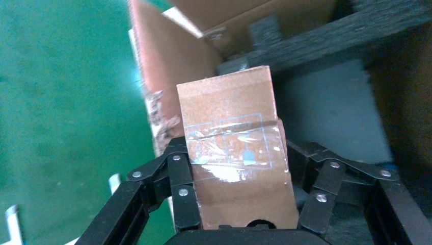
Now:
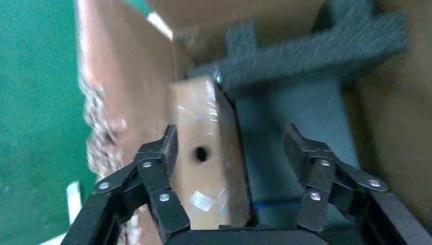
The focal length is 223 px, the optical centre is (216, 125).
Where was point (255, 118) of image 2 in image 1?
[282, 101]
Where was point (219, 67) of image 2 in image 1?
[246, 58]
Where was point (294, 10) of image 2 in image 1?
out of view
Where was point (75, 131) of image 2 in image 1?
[120, 127]
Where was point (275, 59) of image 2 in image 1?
[298, 46]
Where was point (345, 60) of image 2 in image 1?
[367, 40]
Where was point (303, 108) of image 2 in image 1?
[328, 88]
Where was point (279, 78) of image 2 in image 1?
[303, 63]
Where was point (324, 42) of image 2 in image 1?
[345, 25]
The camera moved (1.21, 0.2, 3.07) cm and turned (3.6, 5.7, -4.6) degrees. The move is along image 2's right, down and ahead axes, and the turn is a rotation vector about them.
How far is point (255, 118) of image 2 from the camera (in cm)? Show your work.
Same point in image 1: (282, 101)
Lens distortion: small
Corrected for the turn = (282, 101) rotated by (-3.6, -5.7, 4.6) degrees = (259, 120)
Parallax in x = 259 - 255 = 4 px, too small to triangulate
Depth ≈ 31.3 cm
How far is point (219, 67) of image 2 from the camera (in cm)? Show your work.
Same point in image 1: (246, 58)
Lens distortion: small
Corrected for the turn = (246, 58) rotated by (-3.6, -5.7, 4.6) degrees = (228, 75)
Parallax in x = 228 - 219 = 9 px, too small to triangulate
Depth ≈ 22.8 cm
